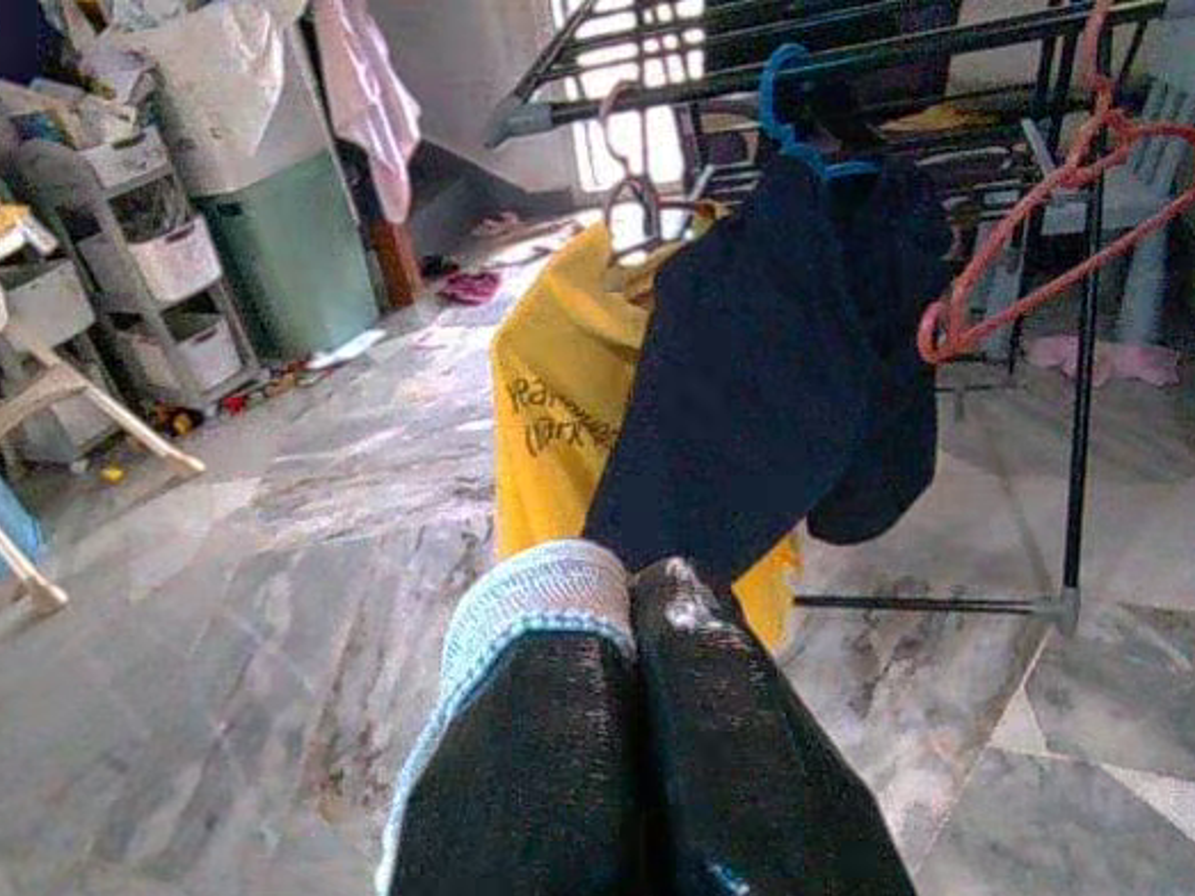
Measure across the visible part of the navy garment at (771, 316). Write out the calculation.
True size ≈ 32.2 cm
Endpoints: (755, 561), (782, 159)
Size in pixels = √((782 - 755)² + (561 - 159)²) = 403 px
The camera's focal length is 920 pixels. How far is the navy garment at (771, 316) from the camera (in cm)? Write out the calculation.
Distance = focal length × true size / size in pixels = 920 × 32.2 / 403 = 73.5 cm
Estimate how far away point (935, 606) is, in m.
1.27
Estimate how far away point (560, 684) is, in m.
0.07
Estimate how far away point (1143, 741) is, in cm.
106.1
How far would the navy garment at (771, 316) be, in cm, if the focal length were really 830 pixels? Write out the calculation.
Distance = focal length × true size / size in pixels = 830 × 32.2 / 403 = 66.3 cm
